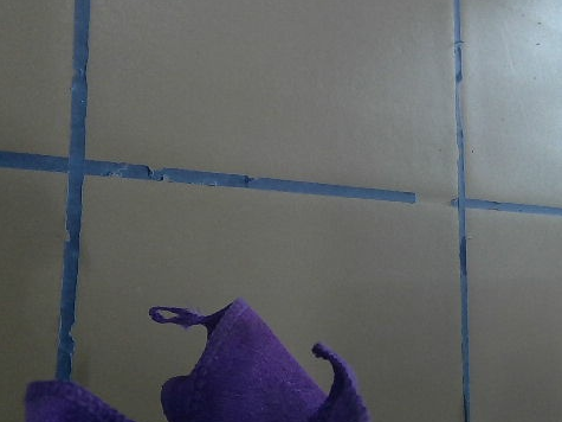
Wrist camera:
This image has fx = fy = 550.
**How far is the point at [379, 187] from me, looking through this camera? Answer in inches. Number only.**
20.0

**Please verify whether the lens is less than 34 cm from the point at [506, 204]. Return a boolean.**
false

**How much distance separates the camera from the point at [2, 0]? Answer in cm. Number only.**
32.5

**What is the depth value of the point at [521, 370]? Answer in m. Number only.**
0.624

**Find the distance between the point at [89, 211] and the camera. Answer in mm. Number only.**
349

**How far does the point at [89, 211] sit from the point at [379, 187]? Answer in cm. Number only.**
26.5

